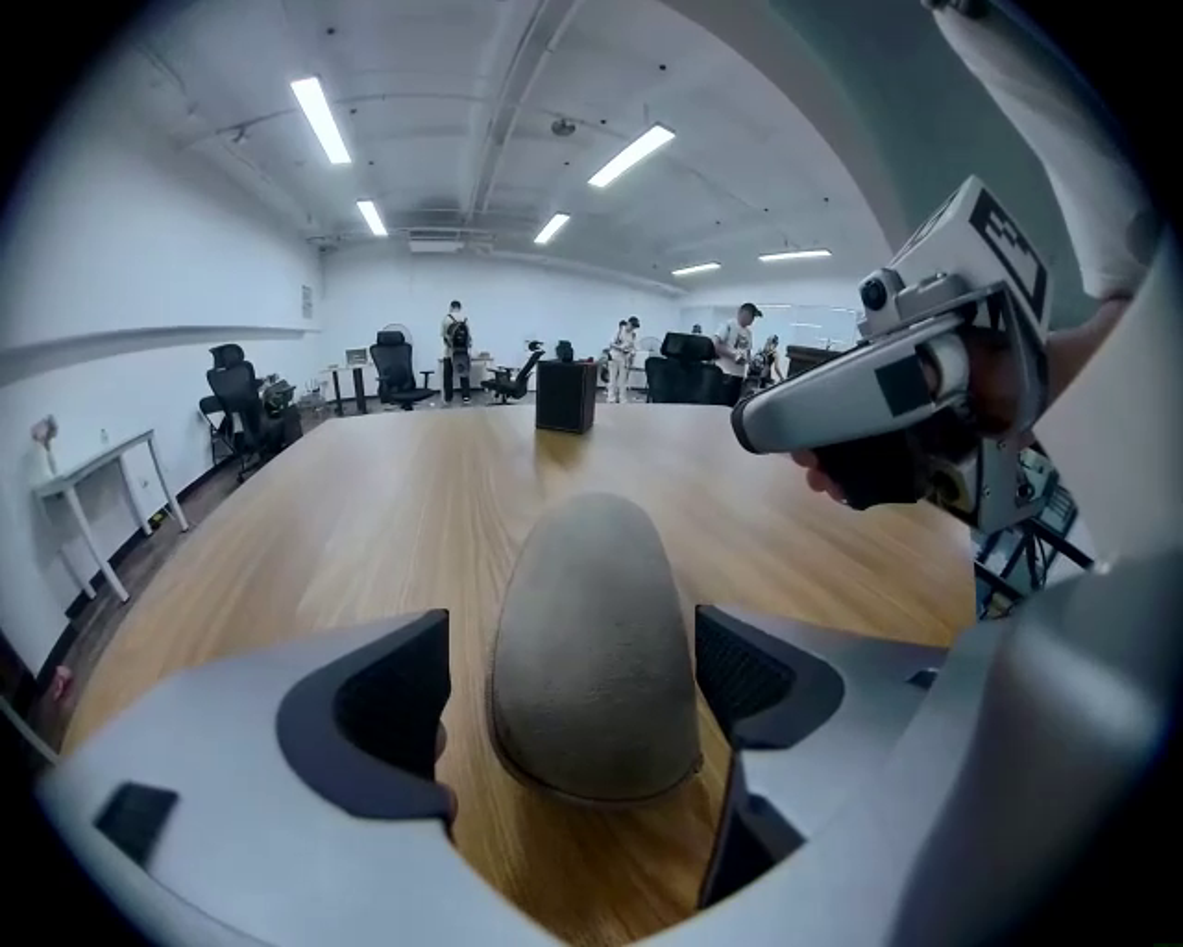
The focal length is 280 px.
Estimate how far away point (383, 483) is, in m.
0.270
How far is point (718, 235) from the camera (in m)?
4.173
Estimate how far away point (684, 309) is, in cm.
627.0
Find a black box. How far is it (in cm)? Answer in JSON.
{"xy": [564, 405], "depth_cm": 45.2}
